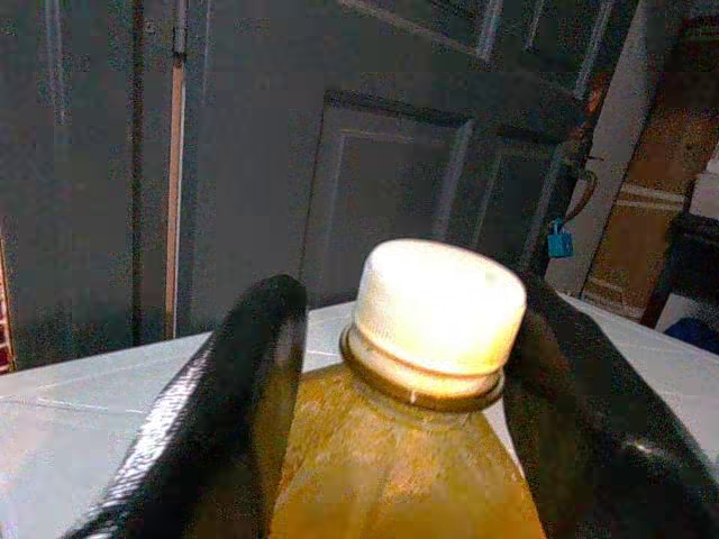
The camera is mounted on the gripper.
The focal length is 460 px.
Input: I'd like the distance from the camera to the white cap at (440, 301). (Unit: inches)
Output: 2.8 inches
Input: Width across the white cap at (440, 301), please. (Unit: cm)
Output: 2.8 centimeters
